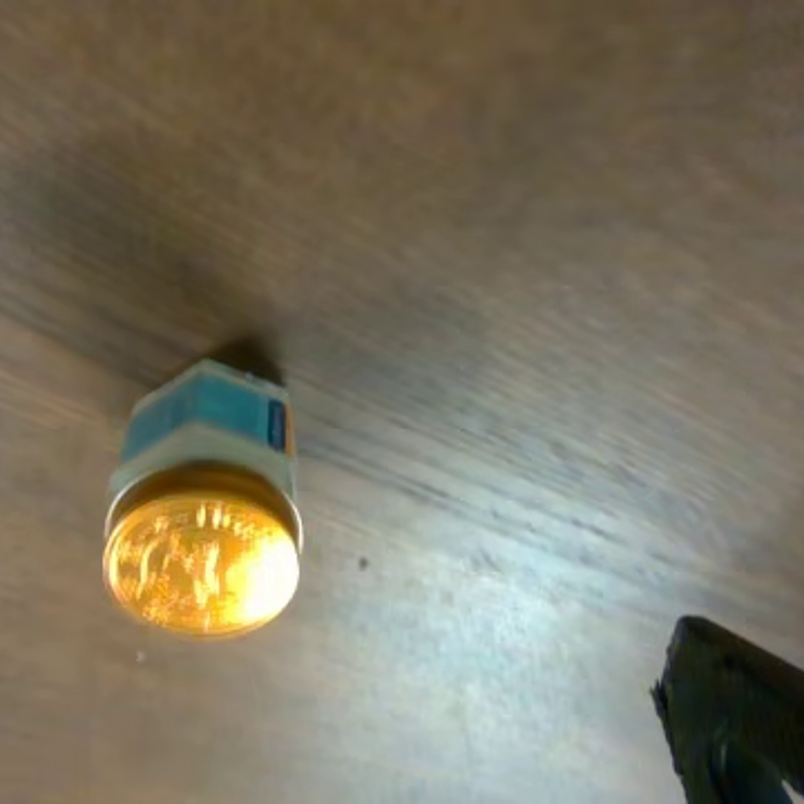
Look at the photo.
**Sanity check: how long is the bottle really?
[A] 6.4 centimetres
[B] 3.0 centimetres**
[A] 6.4 centimetres

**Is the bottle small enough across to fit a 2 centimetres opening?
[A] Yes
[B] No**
[B] No

